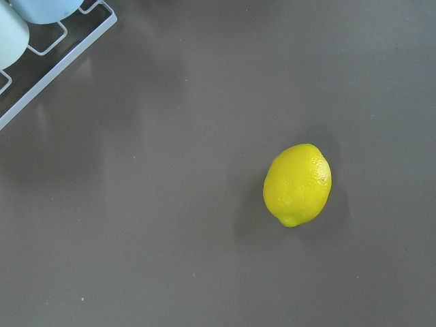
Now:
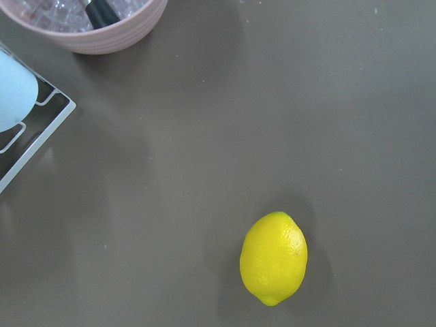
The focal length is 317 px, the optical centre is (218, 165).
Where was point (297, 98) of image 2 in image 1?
[338, 39]
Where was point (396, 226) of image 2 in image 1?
[418, 175]
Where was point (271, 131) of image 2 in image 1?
[308, 69]
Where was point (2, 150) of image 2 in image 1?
[42, 53]
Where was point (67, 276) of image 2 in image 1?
[95, 180]
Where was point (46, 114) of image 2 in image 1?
[88, 23]
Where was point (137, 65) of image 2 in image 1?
out of view
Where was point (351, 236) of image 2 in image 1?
[372, 179]
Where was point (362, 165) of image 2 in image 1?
[394, 113]
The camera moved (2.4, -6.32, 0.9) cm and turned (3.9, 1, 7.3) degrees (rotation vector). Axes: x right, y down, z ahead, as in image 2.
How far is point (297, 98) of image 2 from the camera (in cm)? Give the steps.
Match in image 1: (338, 39)
Lens distortion: small
With the camera's turn undone = (338, 39) rotated by (-3.9, -1, -7.3) degrees = (314, 51)
Shift in y = 51 - 98 = -47 px
Pixels from centre = 51 - 165 = -114 px
Depth = (focal length * move down - pixels from centre * move ahead) / shift = (317 * (-6.32) - (-114) * 0.9) / (-47) = (-2003.44 - (-102.6)) / (-47) = -1900.84 / (-47) = 40.4 cm
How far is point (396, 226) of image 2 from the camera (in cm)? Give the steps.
Match in image 1: (418, 175)
Lens distortion: small
With the camera's turn undone = (418, 175) rotated by (-3.9, -1, -7.3) degrees = (412, 171)
Shift in y = 171 - 226 = -55 px
Pixels from centre = 171 - 165 = 6 px
Depth = (focal length * move down - pixels from centre * move ahead) / shift = (317 * (-6.32) - 6 * 0.9) / (-55) = (-2003.44 - 5.4) / (-55) = -2008.84 / (-55) = 36.5 cm
